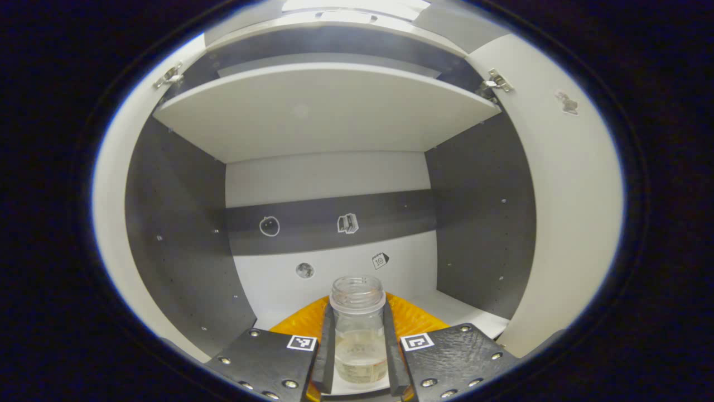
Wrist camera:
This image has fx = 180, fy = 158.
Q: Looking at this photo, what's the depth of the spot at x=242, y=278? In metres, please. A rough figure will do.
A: Estimated at 0.32 metres.
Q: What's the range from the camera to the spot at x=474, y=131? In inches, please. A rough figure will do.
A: About 11 inches from the camera.
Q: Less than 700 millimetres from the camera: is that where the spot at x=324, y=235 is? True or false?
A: true
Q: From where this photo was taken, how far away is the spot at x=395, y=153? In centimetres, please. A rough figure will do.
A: Approximately 44 centimetres.
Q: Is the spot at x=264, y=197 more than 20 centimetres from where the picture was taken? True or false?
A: true
